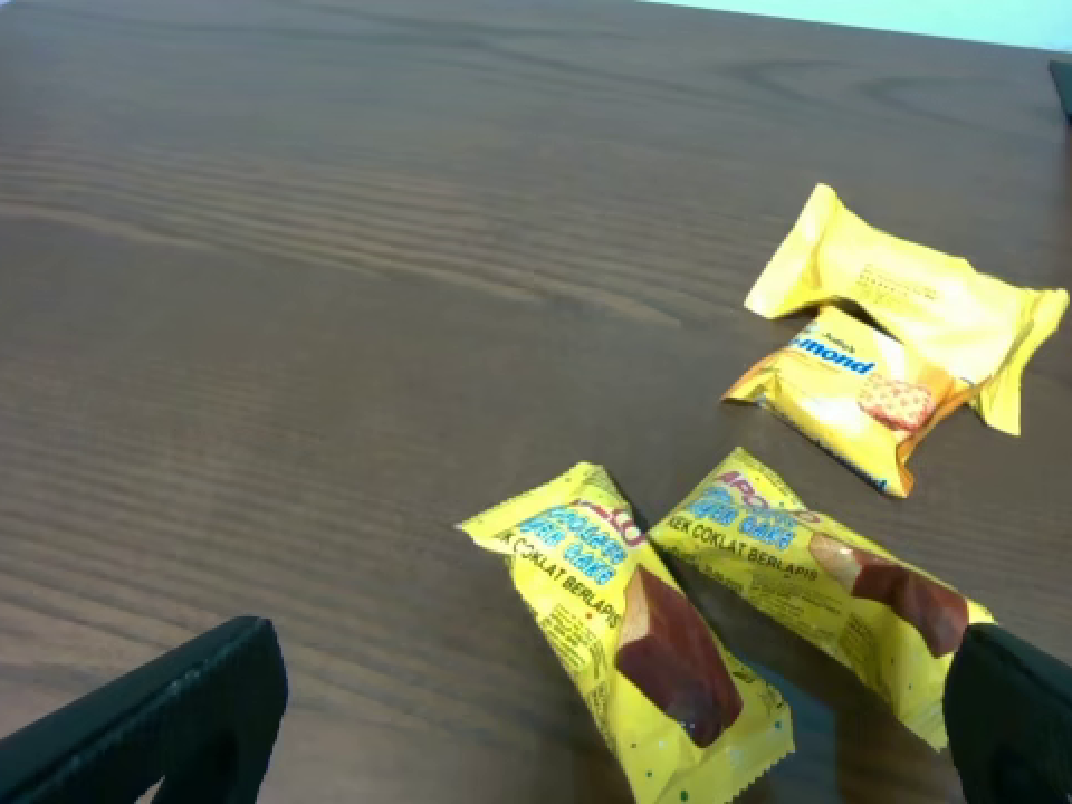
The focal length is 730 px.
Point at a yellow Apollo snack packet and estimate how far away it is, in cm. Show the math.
Pixel: (970, 320)
Opposite edges: (784, 241), (1027, 358)
Apparent size = sqrt((1027 - 784)^2 + (358 - 241)^2) = 270 px
Physical size: about 10.8 cm
Distance from the camera = focal length * physical size / apparent size = 730 * 10.8 / 270 = 29.2 cm
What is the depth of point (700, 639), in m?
0.188
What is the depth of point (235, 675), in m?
0.085
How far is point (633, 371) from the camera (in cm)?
29.6
